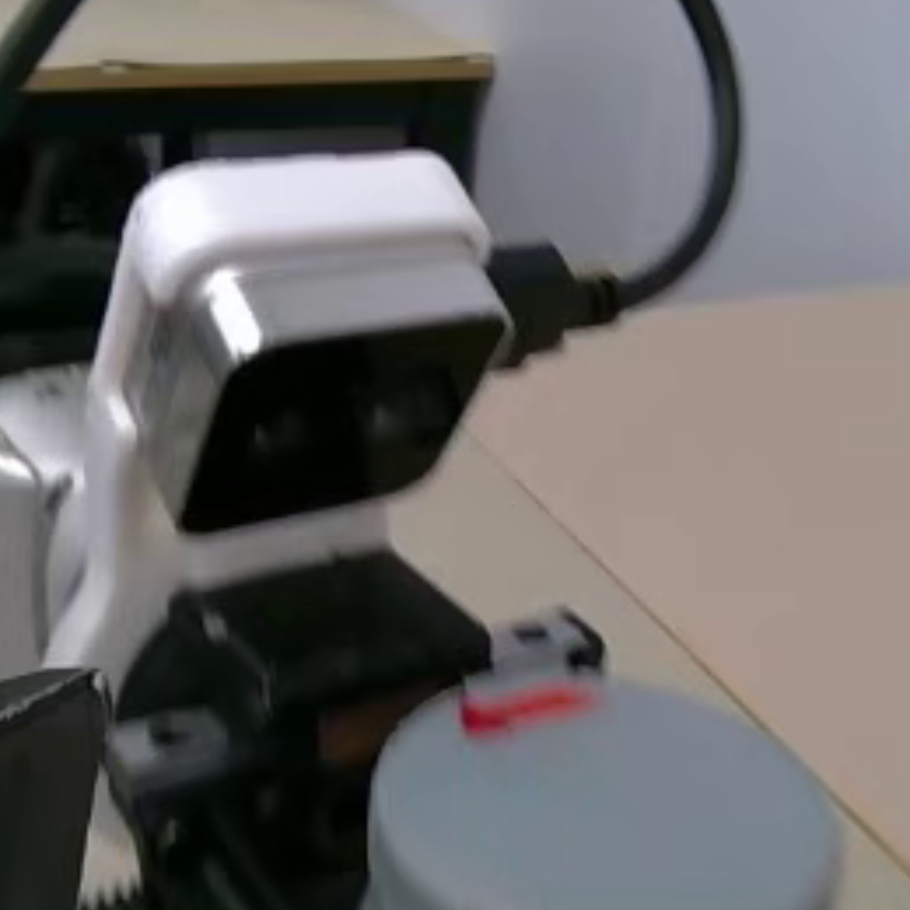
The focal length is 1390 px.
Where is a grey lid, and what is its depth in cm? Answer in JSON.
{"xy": [628, 855], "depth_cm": 13.5}
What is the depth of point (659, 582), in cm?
53.4
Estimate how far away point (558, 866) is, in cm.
13.4
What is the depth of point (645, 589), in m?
0.53
